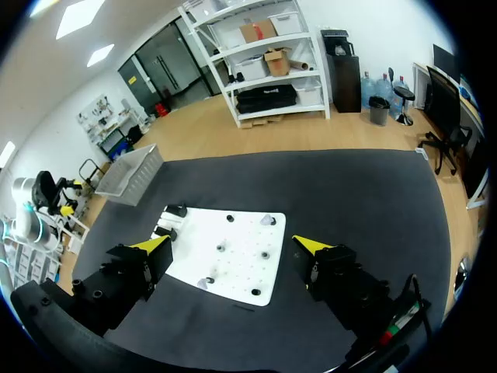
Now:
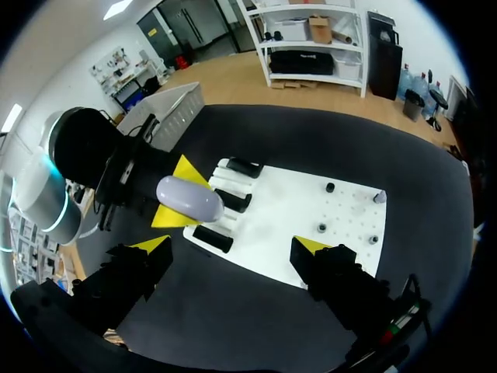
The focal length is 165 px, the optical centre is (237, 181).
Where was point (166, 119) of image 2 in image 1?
[132, 177]
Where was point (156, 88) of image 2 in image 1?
[138, 138]
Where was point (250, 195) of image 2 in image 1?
[172, 229]
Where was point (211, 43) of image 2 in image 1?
[187, 87]
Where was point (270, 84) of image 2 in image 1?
[240, 125]
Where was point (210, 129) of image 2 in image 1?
[163, 183]
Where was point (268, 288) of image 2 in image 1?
[188, 293]
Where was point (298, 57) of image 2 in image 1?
[262, 94]
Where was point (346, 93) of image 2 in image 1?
[312, 119]
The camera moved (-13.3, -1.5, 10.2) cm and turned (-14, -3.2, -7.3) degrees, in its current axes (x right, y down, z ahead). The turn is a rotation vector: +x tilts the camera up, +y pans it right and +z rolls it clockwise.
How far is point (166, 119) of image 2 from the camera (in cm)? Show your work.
In image 1: (132, 177)
Lens distortion: too large to triangulate
Depth ≈ 34.9 cm
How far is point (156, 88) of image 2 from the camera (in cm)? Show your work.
In image 1: (138, 138)
Lens distortion: too large to triangulate
Depth ≈ 338.4 cm
